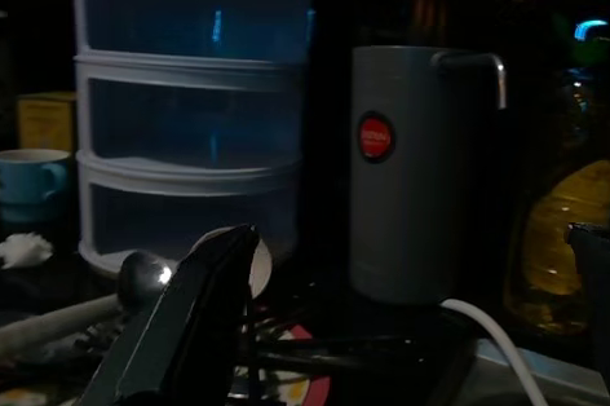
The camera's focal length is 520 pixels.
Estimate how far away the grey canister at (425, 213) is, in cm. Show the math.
Physical span ≈ 23.8 cm
Opposite edges: (423, 304), (429, 49)
Span in pixels = sqrt((429 - 423)^2 + (304 - 49)^2) = 255 px
Depth = focal length * physical span / span in pixels = 520 * 23.8 / 255 = 48.5 cm
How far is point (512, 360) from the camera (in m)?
0.444
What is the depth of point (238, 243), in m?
0.094
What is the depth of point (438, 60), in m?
0.442
